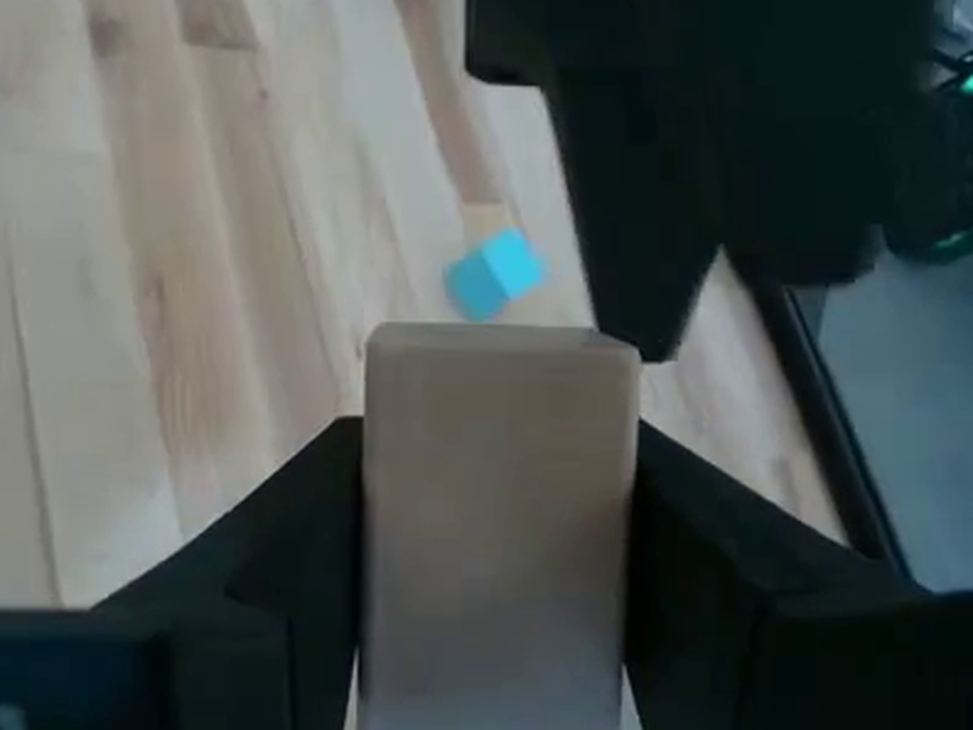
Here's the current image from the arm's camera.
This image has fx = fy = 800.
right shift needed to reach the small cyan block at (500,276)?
yep
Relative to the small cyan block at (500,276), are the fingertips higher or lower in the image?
lower
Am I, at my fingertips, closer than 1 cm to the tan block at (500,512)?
nope
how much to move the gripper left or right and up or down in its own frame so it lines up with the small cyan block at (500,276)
right: 0.041 m, down: 0.061 m
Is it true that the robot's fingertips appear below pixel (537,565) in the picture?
nope
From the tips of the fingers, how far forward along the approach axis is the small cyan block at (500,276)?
0.273 m
